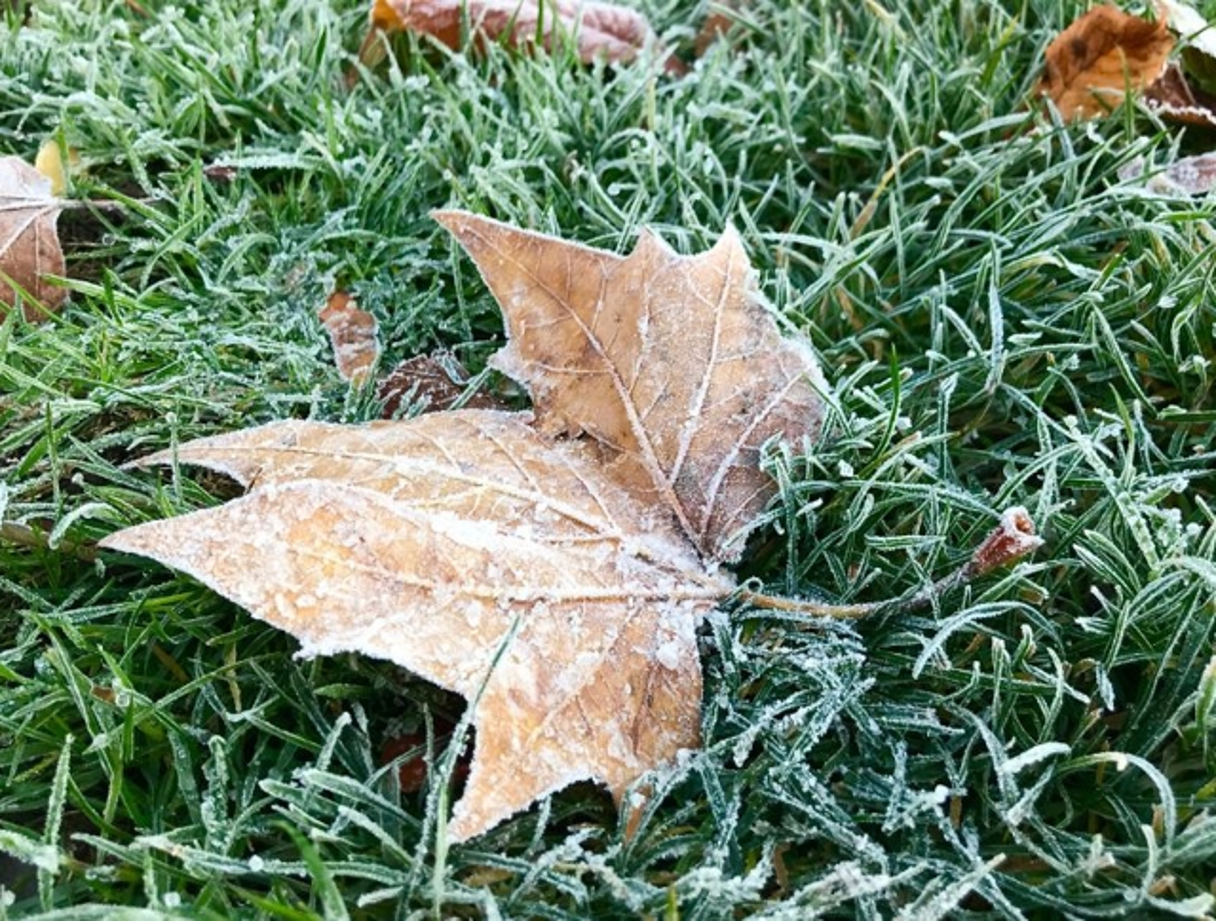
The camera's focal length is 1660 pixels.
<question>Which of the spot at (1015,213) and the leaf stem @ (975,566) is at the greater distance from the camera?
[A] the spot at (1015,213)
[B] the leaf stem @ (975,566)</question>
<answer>[A]</answer>
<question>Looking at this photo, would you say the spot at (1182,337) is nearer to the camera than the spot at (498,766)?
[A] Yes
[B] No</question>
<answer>[B]</answer>
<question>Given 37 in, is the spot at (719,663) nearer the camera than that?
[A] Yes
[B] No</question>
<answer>[A]</answer>
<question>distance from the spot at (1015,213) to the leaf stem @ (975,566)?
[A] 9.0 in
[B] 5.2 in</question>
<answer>[B]</answer>
